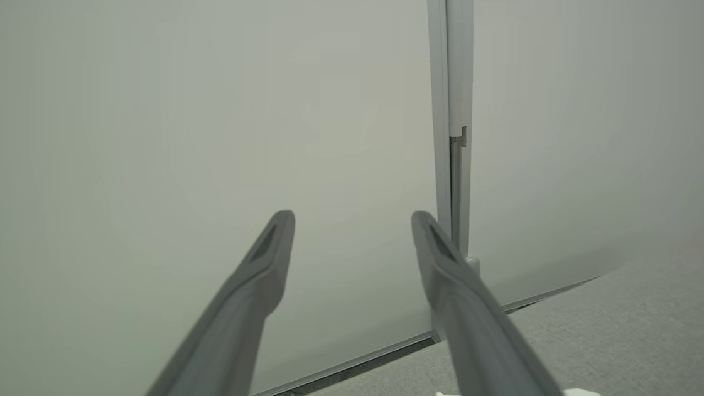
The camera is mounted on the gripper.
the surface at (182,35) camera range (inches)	14
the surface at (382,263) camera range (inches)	21
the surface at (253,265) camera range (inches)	3
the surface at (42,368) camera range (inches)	19
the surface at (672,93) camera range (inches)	22
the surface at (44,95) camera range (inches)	14
